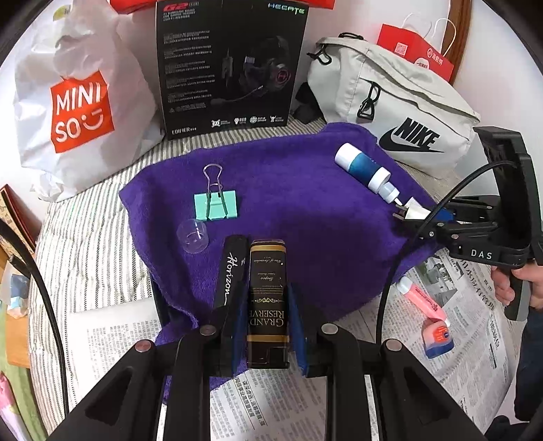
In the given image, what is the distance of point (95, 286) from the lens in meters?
0.151

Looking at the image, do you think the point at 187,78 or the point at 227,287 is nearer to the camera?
the point at 227,287

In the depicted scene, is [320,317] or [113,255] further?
[113,255]

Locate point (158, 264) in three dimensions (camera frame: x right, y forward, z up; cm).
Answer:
(-8.5, 14.3, -3.2)

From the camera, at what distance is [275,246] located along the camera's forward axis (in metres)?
0.132

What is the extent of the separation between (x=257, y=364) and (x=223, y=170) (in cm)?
20.5

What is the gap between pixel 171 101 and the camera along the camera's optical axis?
25.2cm

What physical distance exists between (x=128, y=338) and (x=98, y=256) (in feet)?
0.320

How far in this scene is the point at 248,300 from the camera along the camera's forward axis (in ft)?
0.364

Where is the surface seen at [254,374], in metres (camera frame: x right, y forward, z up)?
(-0.012, 0.129, -0.115)

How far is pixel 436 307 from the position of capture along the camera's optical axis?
0.532 feet

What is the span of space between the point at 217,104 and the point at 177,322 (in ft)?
0.971

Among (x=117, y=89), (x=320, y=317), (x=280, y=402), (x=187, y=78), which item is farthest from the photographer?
(x=187, y=78)

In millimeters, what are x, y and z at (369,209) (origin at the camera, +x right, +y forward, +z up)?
(121, 245, 15)

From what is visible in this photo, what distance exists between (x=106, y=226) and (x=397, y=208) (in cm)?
36.6

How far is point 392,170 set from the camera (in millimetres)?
275

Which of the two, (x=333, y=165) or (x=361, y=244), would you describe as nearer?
(x=361, y=244)

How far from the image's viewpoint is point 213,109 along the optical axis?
0.290 meters

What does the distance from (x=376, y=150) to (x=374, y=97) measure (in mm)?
91

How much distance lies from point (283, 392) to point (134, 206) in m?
0.207

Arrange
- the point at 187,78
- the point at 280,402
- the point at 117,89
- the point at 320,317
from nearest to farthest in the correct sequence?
the point at 320,317 < the point at 280,402 < the point at 117,89 < the point at 187,78

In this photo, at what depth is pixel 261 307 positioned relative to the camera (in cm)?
10.8

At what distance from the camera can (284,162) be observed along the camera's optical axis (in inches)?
10.71
